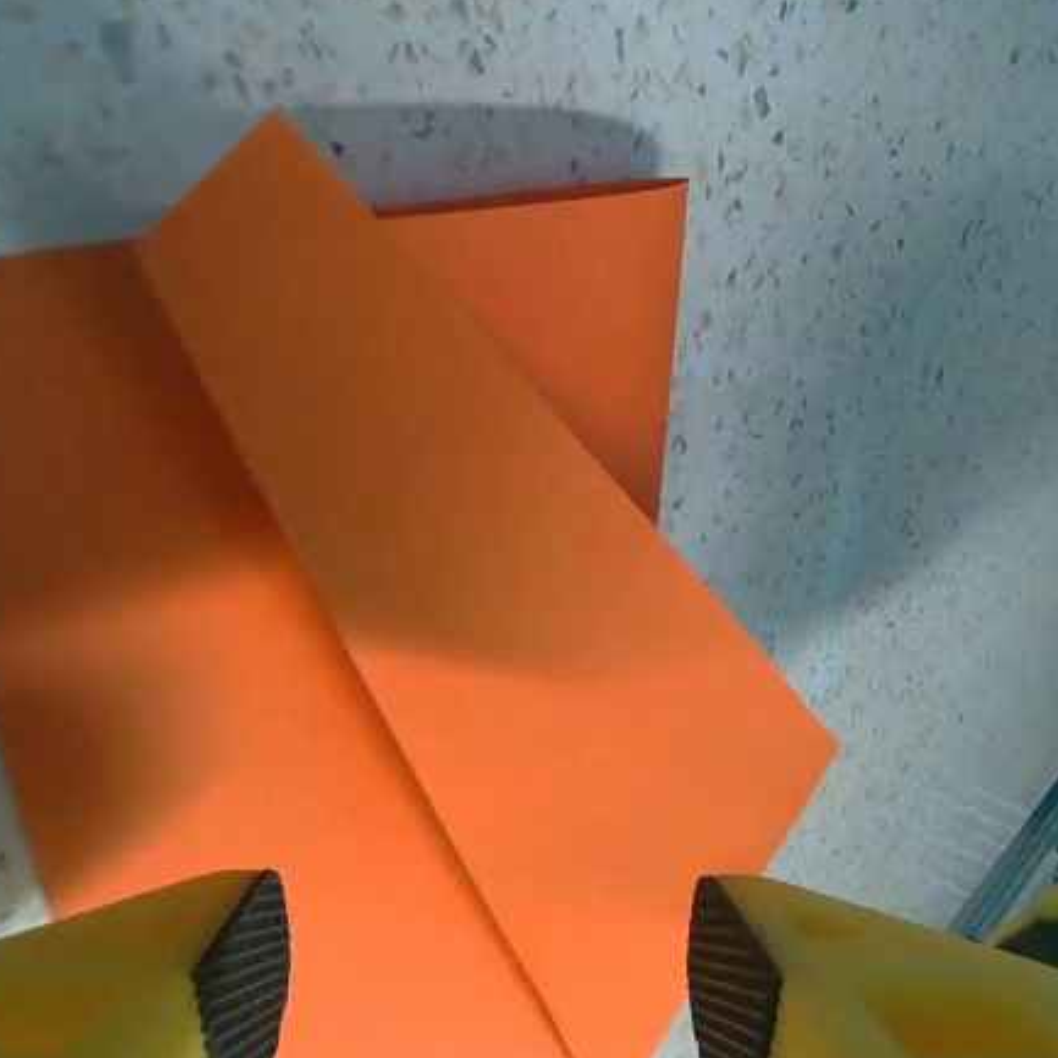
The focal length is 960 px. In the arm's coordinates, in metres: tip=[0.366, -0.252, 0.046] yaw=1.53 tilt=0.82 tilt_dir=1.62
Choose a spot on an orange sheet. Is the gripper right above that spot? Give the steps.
Orange sheet: at (416, 675)
Going straight down, the gripper lands at: (305, 795)
Gap right in the picture: about 0.009 m
Gap up in the picture: about 0.017 m
Picture right, in the arm's axes = (cos(yaw), sin(yaw)) = (cos(1.53), sin(1.53)) = (0.041, 0.999)
Picture up, in the arm's axes = (-sin(yaw), cos(yaw)) = (-0.999, 0.041)
Move = gap right * picture right + gap up * picture up = 0.009 * (0.041, 0.999) + 0.017 * (-0.999, 0.041) = (-0.017, 0.010) m
Target = tip + move = (0.366, -0.252) + (-0.017, 0.010) = (0.349, -0.242) m
Length of the move = sqrt((-0.017)^2 + 0.010^2) = 0.01972 m
Lined up (within 0.02 m)? 0.01972 < 0.02, so yes
